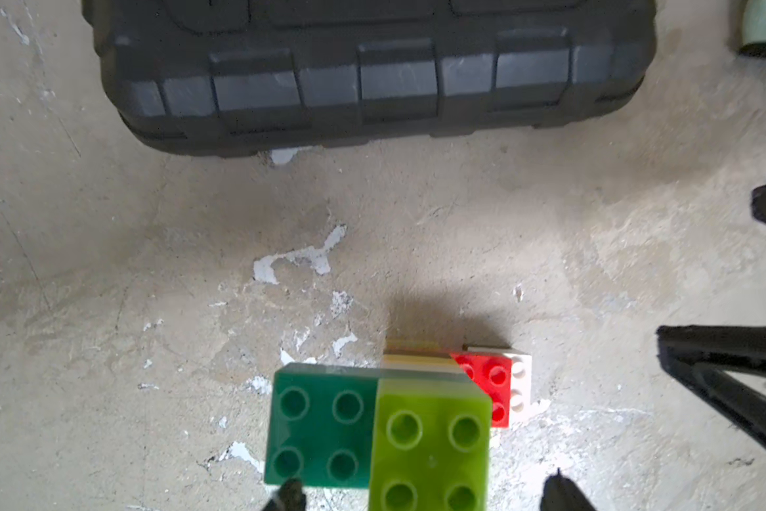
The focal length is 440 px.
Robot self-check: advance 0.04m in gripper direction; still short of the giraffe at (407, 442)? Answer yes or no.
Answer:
No.
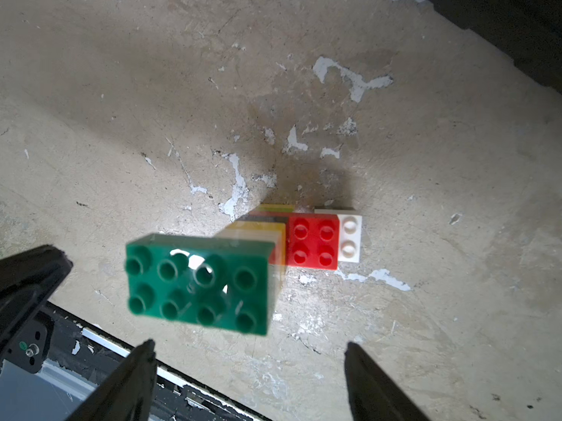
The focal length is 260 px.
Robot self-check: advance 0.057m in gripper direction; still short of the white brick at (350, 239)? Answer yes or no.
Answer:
Yes.
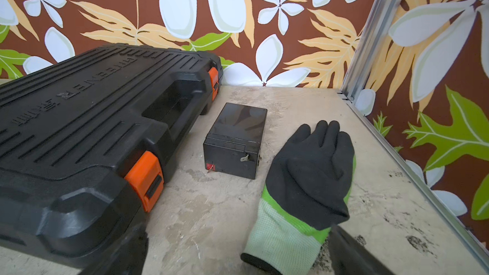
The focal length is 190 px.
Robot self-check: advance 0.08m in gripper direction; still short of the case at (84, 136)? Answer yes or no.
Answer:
Yes.
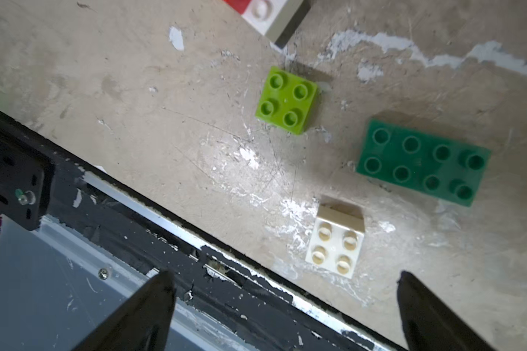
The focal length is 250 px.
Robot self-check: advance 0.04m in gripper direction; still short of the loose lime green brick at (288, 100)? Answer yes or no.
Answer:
Yes.
